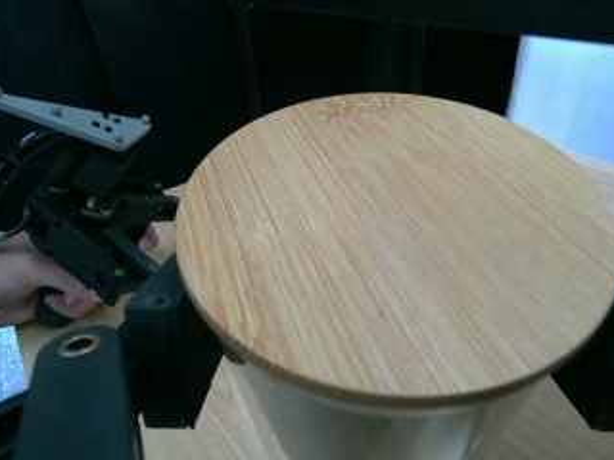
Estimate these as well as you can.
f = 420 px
How far is the lidded jar at x=398, y=252 from me, looking through this camera? Answer: 6.6 centimetres
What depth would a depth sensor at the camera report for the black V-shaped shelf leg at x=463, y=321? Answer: not found
